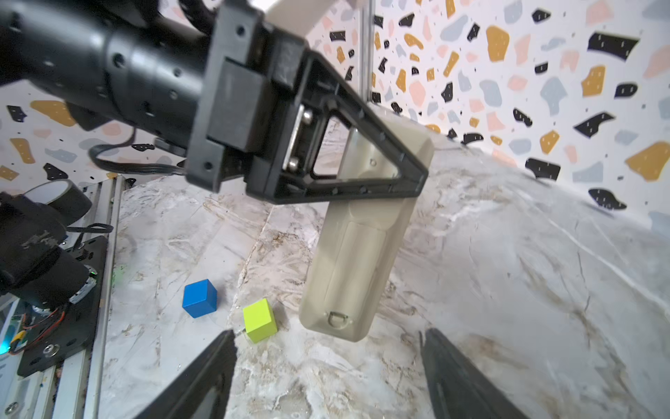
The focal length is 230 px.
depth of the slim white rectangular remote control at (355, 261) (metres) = 0.138
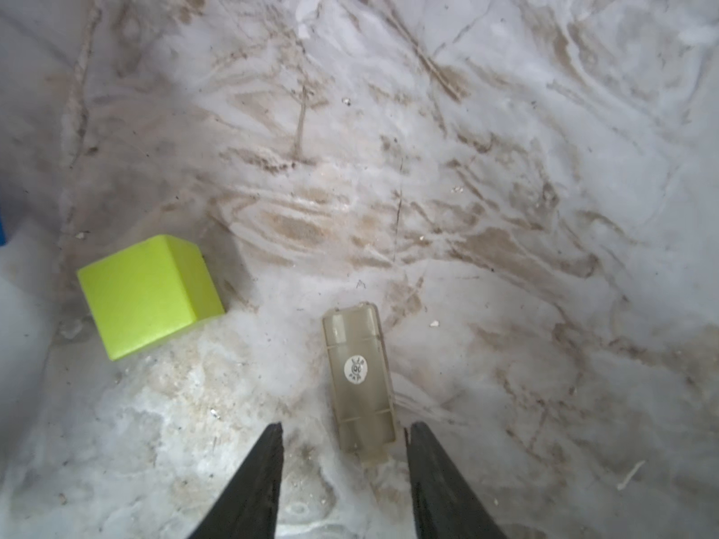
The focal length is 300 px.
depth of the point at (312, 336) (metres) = 0.130
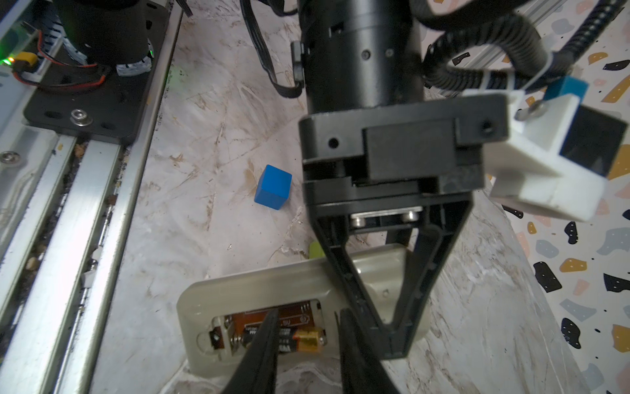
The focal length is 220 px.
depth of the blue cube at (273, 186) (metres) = 0.227
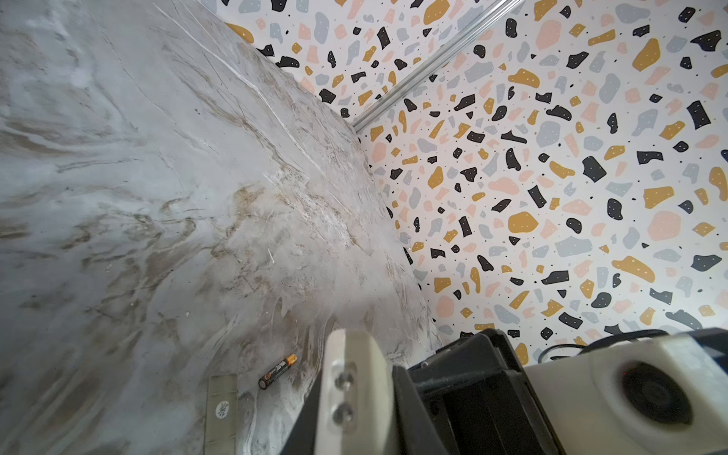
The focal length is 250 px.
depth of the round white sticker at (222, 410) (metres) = 0.197
